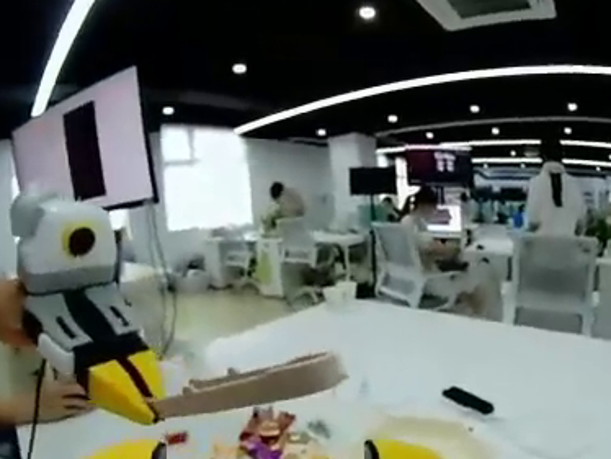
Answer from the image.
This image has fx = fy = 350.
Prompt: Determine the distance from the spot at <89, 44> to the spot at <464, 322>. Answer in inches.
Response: Just about 142 inches.

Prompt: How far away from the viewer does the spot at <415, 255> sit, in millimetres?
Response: About 2143 millimetres from the camera.

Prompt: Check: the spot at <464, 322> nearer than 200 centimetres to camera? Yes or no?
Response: Yes

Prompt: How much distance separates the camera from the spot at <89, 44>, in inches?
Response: I'd say 98 inches.

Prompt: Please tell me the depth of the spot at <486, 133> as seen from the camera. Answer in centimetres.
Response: Looks like 555 centimetres.

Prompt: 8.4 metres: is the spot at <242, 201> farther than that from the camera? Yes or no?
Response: No

